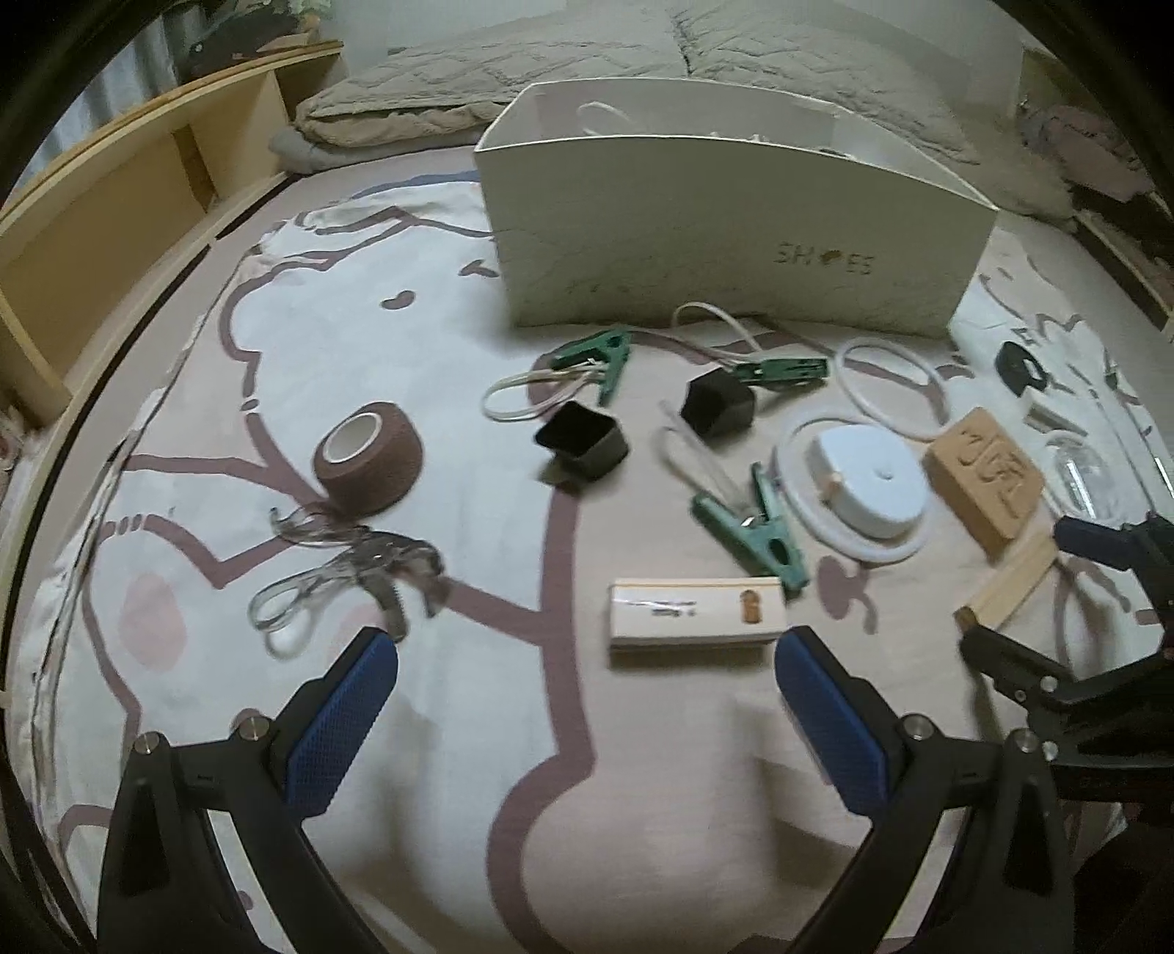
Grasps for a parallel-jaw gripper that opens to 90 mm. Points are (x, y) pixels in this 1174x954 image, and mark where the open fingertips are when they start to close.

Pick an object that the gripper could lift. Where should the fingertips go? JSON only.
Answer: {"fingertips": [[540, 418], [628, 494]]}

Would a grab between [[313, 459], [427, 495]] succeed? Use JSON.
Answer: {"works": true}

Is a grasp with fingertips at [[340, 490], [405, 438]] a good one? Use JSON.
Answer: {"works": false, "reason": "too_narrow"}

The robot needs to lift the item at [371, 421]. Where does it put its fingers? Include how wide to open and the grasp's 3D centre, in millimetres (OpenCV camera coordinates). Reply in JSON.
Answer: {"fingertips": [[310, 510], [437, 420]], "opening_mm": 70, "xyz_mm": [-92, -17, 182]}

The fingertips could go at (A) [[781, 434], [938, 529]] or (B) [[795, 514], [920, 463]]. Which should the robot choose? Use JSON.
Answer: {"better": "A", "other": "blocked"}

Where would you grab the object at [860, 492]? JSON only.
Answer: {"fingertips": [[796, 426], [931, 539]]}

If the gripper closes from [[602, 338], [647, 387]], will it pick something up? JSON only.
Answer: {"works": false, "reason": "misses"}

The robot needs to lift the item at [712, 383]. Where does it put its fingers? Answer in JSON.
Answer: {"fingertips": [[684, 376], [751, 455]]}

